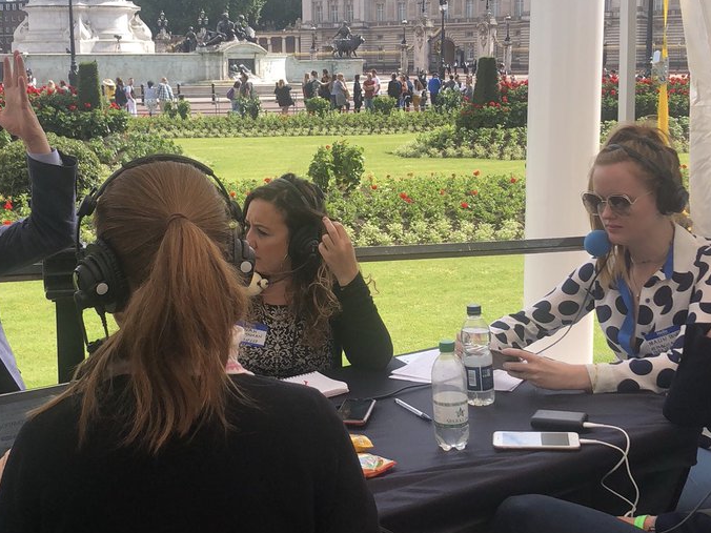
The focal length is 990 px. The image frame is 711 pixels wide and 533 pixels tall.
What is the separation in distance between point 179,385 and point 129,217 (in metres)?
0.25

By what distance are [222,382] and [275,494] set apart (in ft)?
0.50

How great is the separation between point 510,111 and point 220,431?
16.6m

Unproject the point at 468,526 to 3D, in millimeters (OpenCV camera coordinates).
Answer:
(238, 548, 2119)

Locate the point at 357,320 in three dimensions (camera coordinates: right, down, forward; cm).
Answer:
(0, 16, 288)

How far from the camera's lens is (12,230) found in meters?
2.89

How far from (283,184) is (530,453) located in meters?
1.16

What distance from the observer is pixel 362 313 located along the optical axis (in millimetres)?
2883

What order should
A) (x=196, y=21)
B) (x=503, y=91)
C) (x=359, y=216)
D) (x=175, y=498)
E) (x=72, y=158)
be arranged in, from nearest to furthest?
(x=175, y=498)
(x=72, y=158)
(x=359, y=216)
(x=503, y=91)
(x=196, y=21)

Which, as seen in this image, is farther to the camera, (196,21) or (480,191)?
(196,21)

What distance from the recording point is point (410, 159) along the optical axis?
1588 centimetres

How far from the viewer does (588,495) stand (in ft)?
8.27

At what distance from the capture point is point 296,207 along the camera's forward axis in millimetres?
2952

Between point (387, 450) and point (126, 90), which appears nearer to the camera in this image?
point (387, 450)

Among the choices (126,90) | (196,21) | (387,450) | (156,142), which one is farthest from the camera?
(196,21)

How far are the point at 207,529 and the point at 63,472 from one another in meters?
0.19

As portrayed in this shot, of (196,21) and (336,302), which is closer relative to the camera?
(336,302)

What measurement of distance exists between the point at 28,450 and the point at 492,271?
7.23 meters

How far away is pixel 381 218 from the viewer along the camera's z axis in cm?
917

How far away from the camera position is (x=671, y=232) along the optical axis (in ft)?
9.54

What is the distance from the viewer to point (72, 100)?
16.5m

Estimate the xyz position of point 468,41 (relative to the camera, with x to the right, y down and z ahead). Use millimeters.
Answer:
(8182, -16323, 72067)

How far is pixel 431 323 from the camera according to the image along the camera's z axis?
21.8 feet
